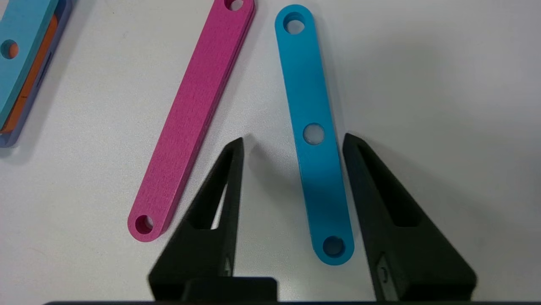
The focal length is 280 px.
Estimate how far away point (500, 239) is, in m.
0.12
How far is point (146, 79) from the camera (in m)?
0.14
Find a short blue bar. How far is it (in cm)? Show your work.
Position in the image: (321, 191)
Endpoints: (294, 138), (335, 131)
Size in the image = √((335 − 294)² + (138 − 131)²) = 42 px
Physical size ≈ 1.9 cm
Distance from the camera = focal length × physical size / size in the image = 280 × 1.9 / 42 = 12.7 cm
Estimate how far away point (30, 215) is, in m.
0.14
